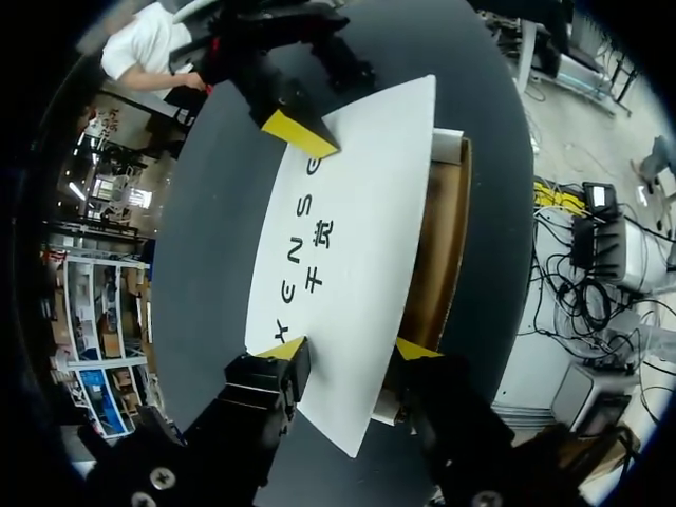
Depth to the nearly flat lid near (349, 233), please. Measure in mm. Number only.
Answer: 106
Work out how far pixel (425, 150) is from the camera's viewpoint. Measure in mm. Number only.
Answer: 79
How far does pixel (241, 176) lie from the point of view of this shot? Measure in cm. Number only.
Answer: 27.3
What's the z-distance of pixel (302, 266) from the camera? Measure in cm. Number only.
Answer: 12.6
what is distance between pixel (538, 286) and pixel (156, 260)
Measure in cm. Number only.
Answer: 122.1
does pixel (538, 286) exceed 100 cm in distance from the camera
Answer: no
